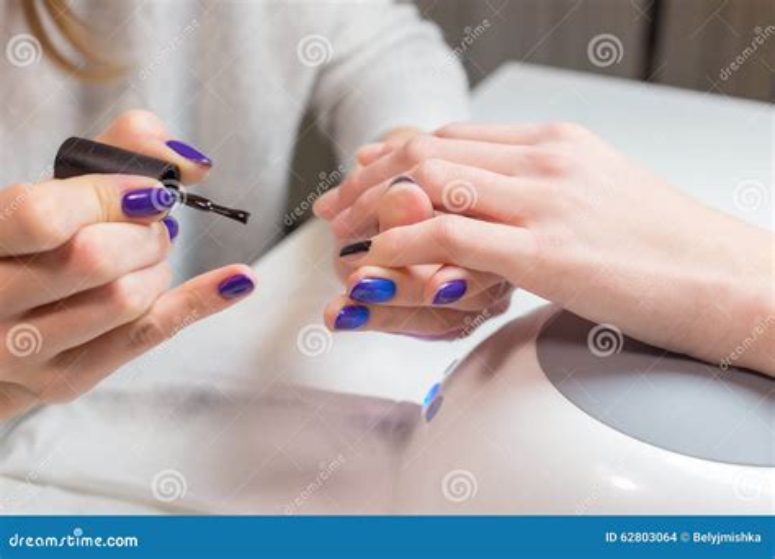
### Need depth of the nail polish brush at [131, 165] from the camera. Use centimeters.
41.2 cm.

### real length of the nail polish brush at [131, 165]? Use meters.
0.056 m.

